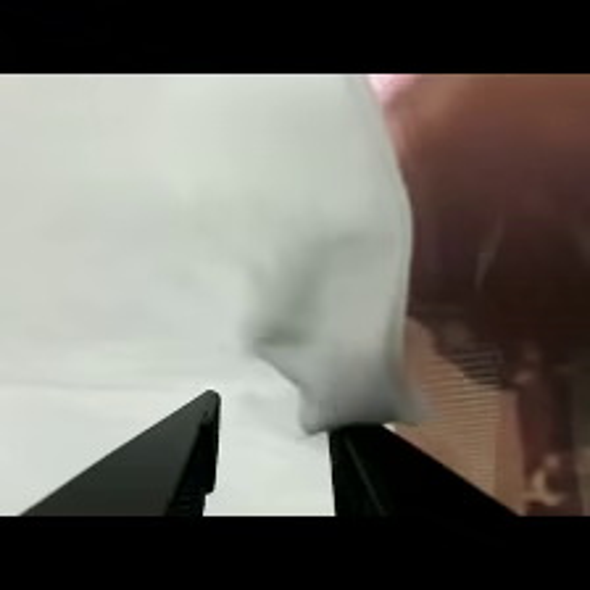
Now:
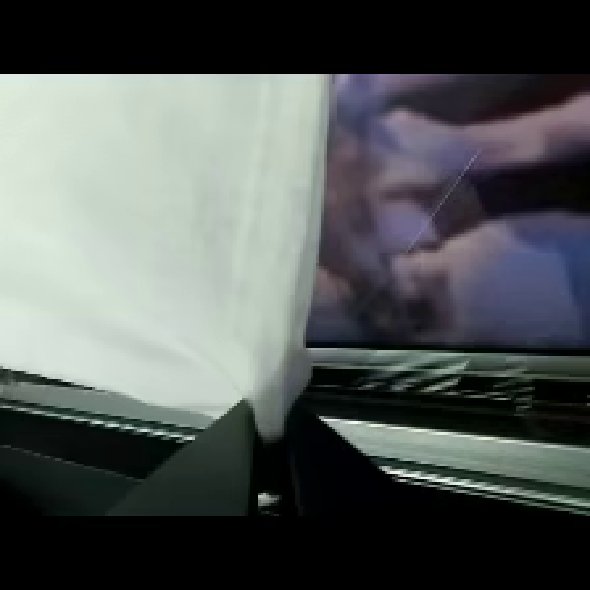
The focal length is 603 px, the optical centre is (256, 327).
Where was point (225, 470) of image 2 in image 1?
on the gripper
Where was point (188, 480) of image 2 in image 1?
on the gripper
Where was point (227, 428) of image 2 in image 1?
on the gripper
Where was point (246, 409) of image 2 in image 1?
on the gripper
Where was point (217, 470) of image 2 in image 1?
on the gripper
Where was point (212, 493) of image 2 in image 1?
on the gripper
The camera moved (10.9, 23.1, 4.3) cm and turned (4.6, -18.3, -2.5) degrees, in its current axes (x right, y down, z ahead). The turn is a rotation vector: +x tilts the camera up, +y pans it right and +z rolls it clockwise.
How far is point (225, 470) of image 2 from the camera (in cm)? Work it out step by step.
Same point in image 1: it moves with the camera, so can't triangulate
Depth by eye ≈ 11.6 cm
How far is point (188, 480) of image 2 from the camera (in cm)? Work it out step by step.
Same point in image 1: it moves with the camera, so can't triangulate
Depth by eye ≈ 11.1 cm
